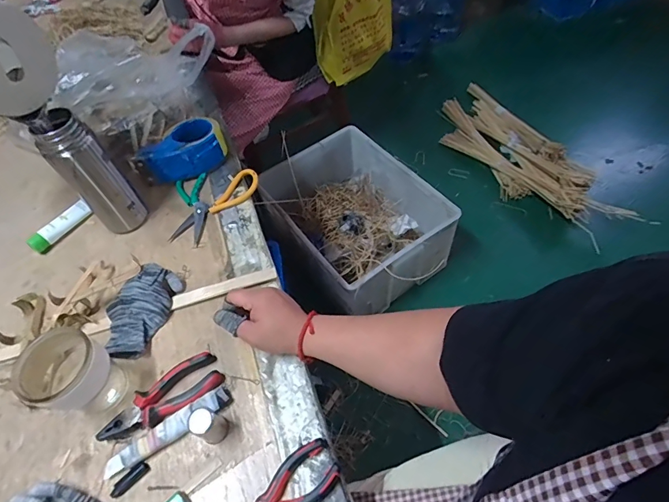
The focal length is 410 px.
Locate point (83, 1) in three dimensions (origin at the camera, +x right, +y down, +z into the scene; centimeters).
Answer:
(-70.5, -70.1, 114.7)

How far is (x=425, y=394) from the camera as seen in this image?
0.451 metres

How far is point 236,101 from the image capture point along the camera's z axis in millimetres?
1117

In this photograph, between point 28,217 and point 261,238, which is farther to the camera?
point 28,217

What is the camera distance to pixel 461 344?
409mm

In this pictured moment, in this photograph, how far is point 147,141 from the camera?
77.9 cm

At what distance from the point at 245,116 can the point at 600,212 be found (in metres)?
1.184

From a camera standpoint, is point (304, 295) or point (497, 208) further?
point (497, 208)

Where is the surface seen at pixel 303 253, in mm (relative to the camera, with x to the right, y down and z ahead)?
(-92, 8, 1200)

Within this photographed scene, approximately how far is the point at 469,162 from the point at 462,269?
43.4 cm

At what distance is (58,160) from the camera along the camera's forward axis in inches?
22.76

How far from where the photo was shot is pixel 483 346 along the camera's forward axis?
0.377 metres

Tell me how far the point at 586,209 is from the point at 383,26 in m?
0.894

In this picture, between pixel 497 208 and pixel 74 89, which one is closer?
pixel 74 89

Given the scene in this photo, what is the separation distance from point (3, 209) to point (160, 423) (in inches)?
21.99

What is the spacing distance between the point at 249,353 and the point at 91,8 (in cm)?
112.2

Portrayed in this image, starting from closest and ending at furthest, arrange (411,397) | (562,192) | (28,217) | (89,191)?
(411,397)
(89,191)
(28,217)
(562,192)

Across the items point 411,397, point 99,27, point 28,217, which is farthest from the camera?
point 99,27

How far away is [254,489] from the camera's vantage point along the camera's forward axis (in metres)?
0.465

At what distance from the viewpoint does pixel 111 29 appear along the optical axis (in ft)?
3.304

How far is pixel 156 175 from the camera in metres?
0.732

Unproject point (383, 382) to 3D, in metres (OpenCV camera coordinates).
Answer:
(0.057, 0.153, 0.476)

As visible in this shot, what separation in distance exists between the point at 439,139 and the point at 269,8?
0.887 meters
